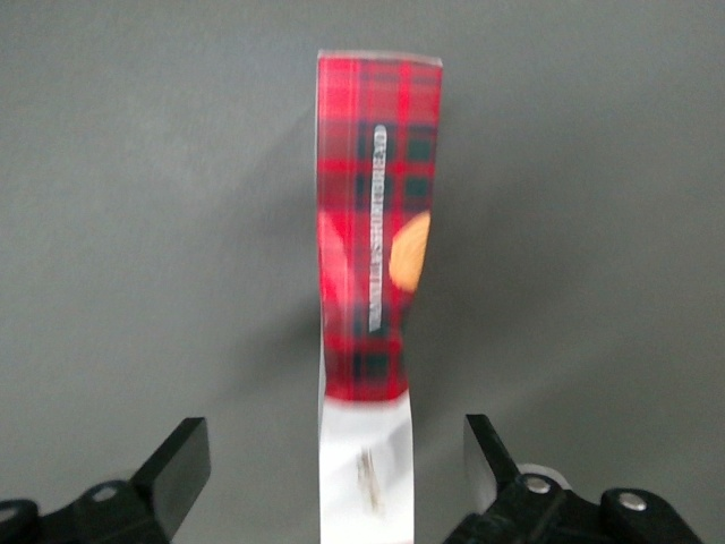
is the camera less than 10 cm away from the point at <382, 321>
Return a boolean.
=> False
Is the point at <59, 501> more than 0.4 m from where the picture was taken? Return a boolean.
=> False
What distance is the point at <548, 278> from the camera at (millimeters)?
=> 276 mm
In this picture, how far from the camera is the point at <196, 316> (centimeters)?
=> 25.4 cm
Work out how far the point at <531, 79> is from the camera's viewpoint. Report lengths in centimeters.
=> 24.4 cm
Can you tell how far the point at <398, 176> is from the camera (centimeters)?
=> 15.3 cm
